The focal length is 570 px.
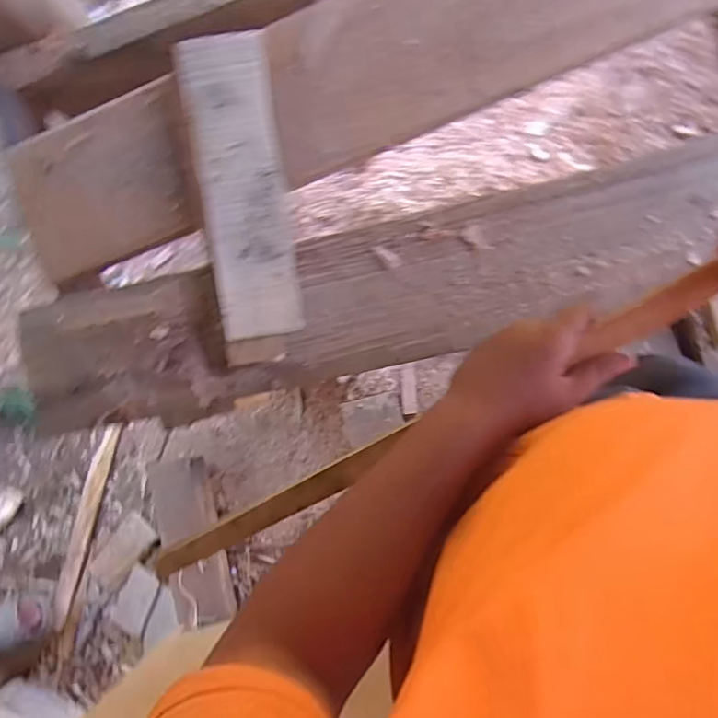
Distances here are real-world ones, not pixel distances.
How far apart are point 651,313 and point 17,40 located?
766mm

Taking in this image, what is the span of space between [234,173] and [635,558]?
54.0cm

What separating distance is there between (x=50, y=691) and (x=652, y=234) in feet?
5.61

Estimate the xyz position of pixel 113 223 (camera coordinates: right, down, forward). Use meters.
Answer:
(-0.280, -0.155, 0.648)

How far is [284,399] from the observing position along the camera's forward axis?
1397 millimetres

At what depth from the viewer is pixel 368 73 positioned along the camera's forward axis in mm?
611

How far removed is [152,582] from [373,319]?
111.2 cm

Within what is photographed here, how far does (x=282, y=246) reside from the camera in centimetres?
62.4

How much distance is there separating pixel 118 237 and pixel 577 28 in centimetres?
54.3

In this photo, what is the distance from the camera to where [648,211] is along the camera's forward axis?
58.0 cm

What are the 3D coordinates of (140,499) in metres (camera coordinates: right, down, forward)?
(-0.561, 0.360, 1.459)

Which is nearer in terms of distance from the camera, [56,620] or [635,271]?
[635,271]

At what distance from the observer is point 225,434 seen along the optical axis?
1477 millimetres

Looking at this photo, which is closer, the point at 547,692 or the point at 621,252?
the point at 547,692

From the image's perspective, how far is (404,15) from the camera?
599 millimetres

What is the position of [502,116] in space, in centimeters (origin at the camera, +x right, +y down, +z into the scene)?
(38.6, -65.4, 153.3)

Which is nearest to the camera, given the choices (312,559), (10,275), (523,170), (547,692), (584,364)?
(547,692)

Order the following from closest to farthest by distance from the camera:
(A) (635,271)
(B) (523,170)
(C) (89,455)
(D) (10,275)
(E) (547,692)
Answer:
(E) (547,692)
(A) (635,271)
(B) (523,170)
(C) (89,455)
(D) (10,275)

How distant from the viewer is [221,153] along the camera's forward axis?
0.61 m

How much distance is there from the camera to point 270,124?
24.50 inches

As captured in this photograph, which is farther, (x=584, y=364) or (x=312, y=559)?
(x=584, y=364)

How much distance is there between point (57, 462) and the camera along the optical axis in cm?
153.3

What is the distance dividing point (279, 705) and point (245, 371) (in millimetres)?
418
